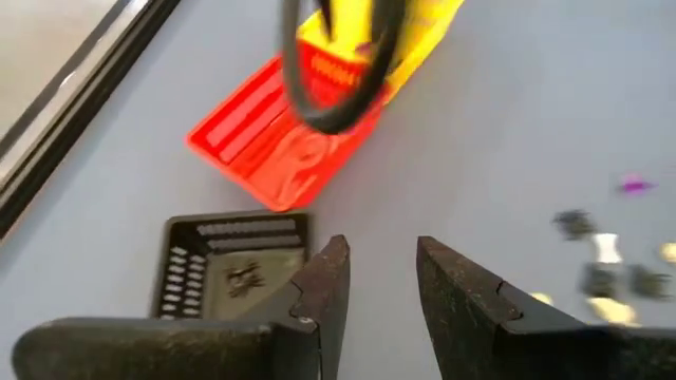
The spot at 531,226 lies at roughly 12 inches from the camera.
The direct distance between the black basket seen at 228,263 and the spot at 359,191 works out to 5 inches.
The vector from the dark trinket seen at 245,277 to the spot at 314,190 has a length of 4 inches.
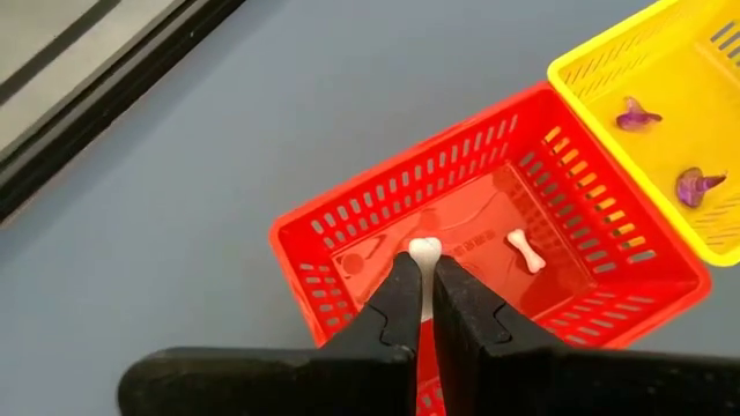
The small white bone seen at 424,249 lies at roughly 4 inches from the camera.
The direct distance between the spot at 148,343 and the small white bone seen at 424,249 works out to 7 inches.
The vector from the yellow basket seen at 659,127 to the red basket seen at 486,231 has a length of 5 inches.
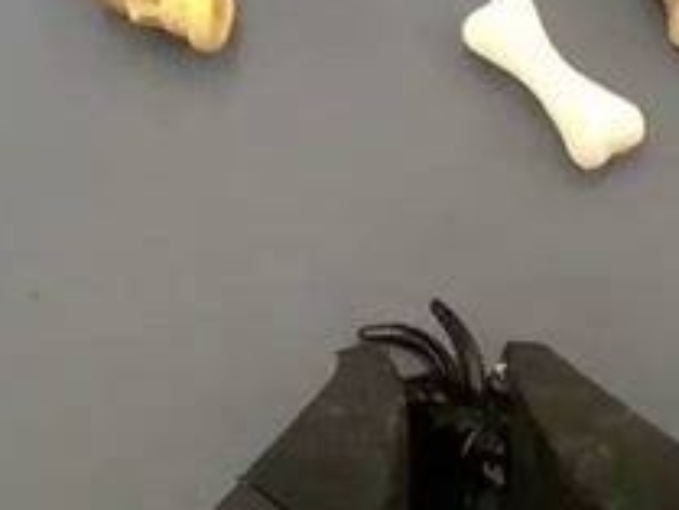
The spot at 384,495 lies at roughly 3 inches from the camera.
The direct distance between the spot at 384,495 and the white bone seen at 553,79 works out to 3 inches.
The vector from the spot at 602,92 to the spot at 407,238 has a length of 1 inch.
